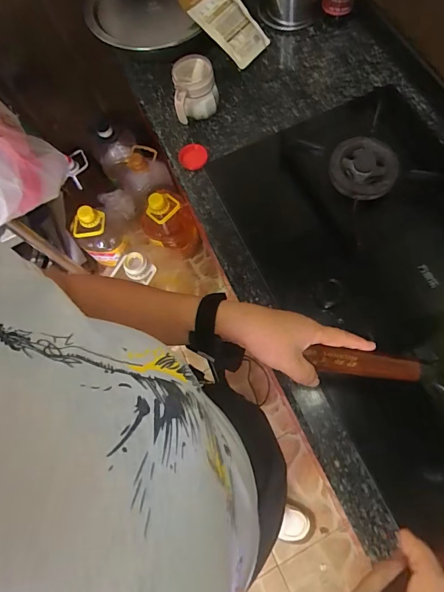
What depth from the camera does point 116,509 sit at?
205 millimetres

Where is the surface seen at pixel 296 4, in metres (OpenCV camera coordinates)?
(0.170, -0.668, 0.814)

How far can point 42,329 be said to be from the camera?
0.802 ft

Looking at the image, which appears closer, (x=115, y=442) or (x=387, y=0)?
(x=115, y=442)

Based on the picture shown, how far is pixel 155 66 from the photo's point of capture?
2.758 feet

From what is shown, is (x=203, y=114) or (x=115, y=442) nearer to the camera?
(x=115, y=442)

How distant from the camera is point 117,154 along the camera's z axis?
1.39 metres

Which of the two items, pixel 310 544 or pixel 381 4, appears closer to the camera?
pixel 381 4

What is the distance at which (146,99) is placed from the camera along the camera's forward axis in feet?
2.81

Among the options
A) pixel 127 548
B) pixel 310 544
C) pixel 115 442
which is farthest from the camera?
pixel 310 544

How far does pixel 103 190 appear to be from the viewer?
4.802 feet

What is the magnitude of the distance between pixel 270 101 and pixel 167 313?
0.60 metres

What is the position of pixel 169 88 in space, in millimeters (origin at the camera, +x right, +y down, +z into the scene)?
(-114, -462, 828)

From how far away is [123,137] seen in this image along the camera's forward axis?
1499mm

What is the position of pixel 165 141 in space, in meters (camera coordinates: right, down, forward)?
(-0.121, -0.337, 0.819)

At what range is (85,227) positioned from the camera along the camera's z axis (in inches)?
47.93

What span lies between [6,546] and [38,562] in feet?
0.05

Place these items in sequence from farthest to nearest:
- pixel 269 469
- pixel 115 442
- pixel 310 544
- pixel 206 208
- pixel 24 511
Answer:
pixel 310 544
pixel 206 208
pixel 269 469
pixel 115 442
pixel 24 511

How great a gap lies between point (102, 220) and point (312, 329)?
979mm

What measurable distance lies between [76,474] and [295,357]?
254 millimetres

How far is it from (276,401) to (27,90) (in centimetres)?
138.6

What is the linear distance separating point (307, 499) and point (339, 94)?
1.17 meters

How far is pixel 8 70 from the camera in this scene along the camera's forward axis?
1.29 metres
